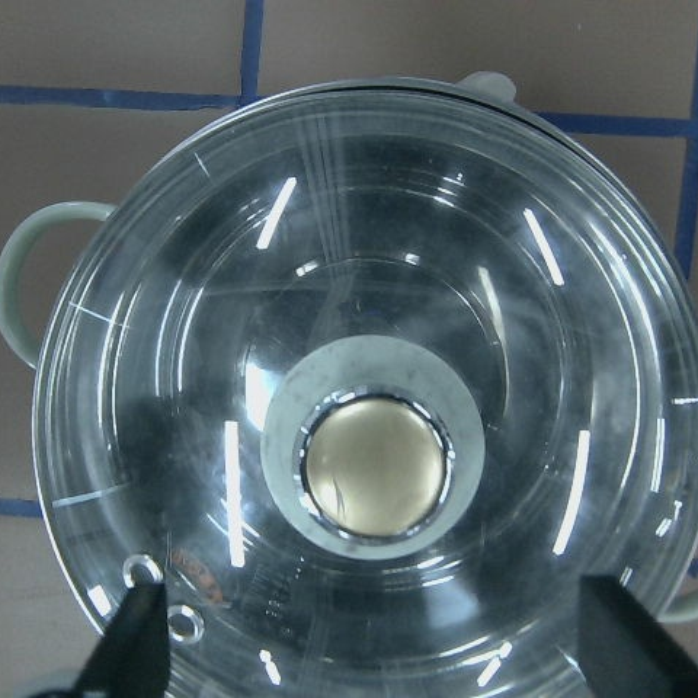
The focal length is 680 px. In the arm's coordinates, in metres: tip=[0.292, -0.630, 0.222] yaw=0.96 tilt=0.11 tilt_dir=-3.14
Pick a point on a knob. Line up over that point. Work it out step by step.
Knob: at (372, 463)
Where the gripper would land: (367, 554)
Gap right in the image ≈ 0.001 m
Gap up in the image ≈ 0.026 m
Image right, in the arm's axes = (cos(yaw), sin(yaw)) = (cos(0.96), sin(0.96)) = (0.574, 0.819)
Image up, in the arm's axes = (-sin(yaw), cos(yaw)) = (-0.819, 0.574)
Move = gap right × image right + gap up × image up = 0.001 × (0.574, 0.819) + 0.026 × (-0.819, 0.574) = (-0.021, 0.016) m
Target = tip + move = (0.292, -0.630) + (-0.021, 0.016) = (0.271, -0.614) m
Distance to move = √((-0.021)² + 0.016²) = 0.026 m
Already lined up (within 0.02 m)? 0.026 ≥ 0.02, so no
